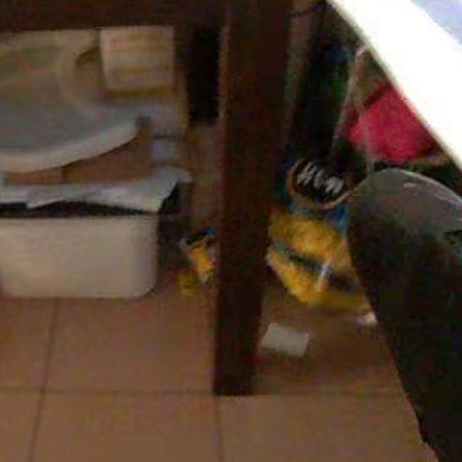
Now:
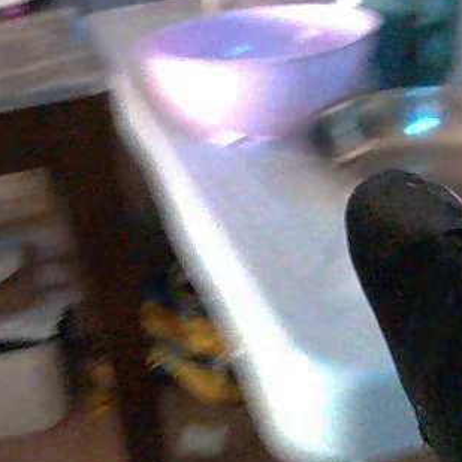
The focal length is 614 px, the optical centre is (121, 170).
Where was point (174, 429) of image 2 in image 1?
[265, 322]
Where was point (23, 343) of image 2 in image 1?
[131, 210]
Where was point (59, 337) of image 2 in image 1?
[161, 213]
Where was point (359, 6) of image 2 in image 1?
out of view
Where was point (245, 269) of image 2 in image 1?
out of view
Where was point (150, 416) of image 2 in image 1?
[248, 304]
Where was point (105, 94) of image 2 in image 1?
out of view
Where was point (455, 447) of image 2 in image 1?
on the gripper
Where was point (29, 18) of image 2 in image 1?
out of view
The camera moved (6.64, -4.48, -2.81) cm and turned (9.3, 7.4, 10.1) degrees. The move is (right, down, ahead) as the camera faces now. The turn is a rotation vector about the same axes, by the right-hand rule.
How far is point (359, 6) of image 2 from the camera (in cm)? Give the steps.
In image 1: out of view, so can't triangulate
Estimated depth ≈ 38.7 cm
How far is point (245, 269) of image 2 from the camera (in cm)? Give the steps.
In image 1: out of view, so can't triangulate
Estimated depth ≈ 26.1 cm
